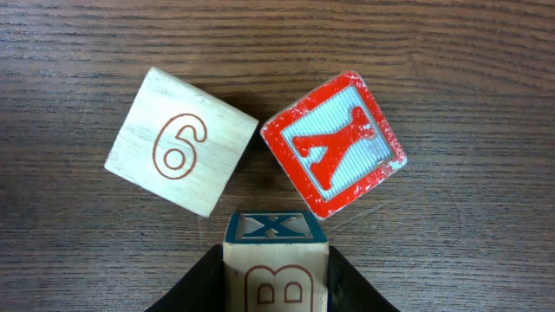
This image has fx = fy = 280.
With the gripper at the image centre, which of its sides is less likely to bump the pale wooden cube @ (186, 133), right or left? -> Right.
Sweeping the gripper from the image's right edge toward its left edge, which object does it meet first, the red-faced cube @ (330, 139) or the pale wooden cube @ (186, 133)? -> The red-faced cube.
